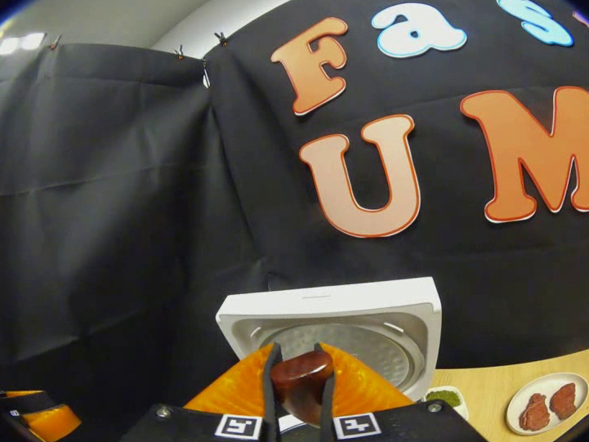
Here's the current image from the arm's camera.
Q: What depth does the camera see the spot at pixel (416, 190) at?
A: 54.2 cm, roughly.
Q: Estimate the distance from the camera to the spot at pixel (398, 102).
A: That's 52.0 cm.
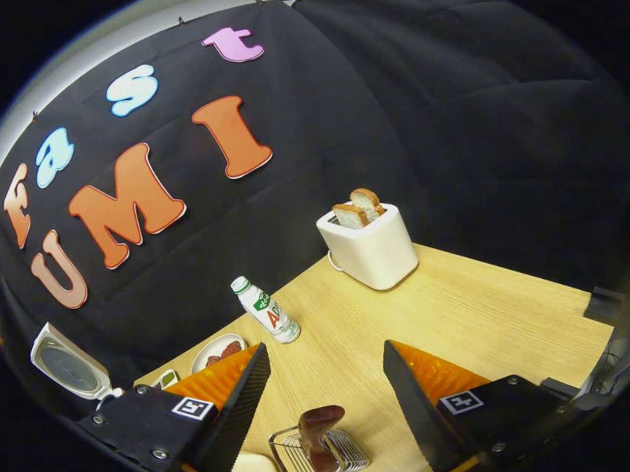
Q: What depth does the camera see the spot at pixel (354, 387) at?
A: 28.2 cm, roughly.
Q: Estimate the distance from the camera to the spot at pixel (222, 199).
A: That's 67.6 cm.
